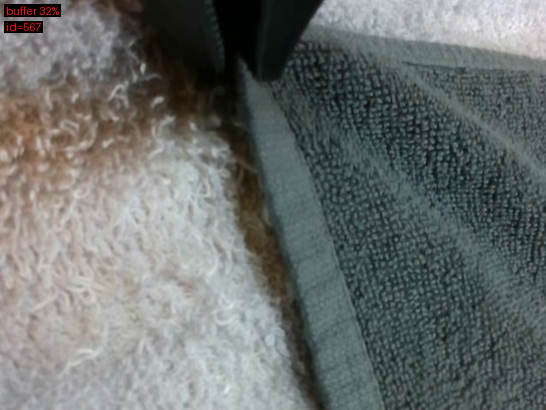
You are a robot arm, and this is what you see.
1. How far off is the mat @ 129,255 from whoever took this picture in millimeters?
97
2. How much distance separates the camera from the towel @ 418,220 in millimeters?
137
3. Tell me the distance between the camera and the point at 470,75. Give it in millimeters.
150
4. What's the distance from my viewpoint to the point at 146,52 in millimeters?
99
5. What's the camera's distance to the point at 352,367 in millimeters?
125
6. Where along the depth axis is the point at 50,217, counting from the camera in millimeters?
90
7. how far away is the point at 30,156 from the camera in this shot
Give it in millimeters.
89
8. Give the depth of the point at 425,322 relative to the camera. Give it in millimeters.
138
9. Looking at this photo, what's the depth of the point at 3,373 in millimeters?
84
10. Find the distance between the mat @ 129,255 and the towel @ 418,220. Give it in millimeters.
74
